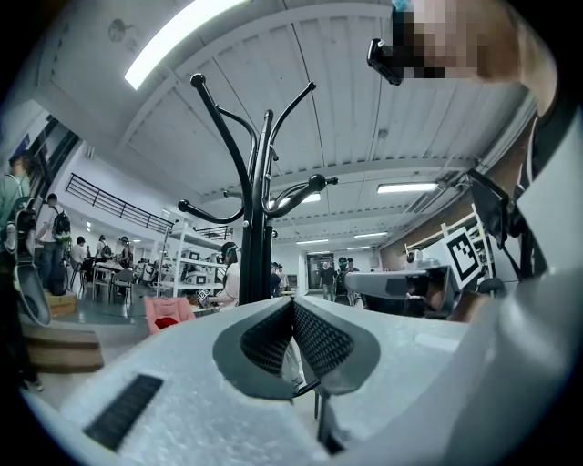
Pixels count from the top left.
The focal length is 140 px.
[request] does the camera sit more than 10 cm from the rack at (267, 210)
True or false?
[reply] True.
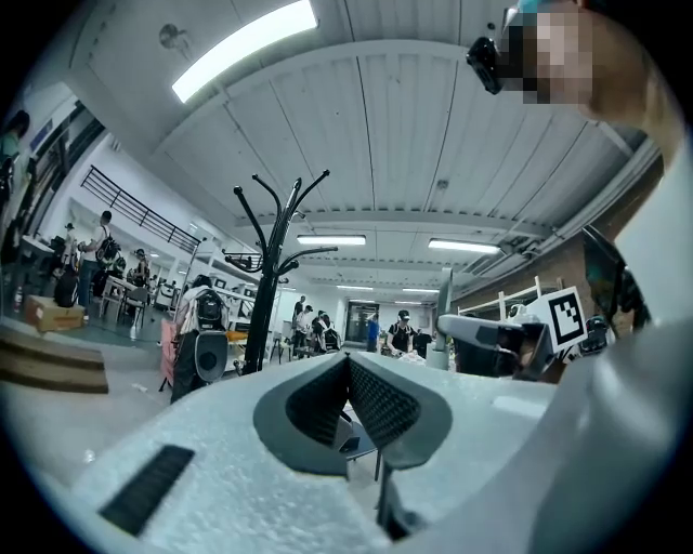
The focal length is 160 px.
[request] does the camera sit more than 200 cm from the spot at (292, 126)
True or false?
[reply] False.
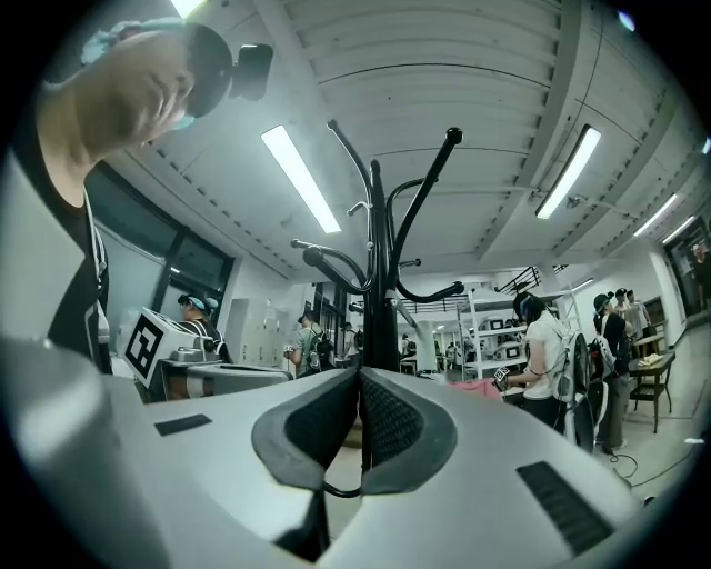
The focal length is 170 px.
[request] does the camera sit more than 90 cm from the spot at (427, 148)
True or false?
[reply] True.
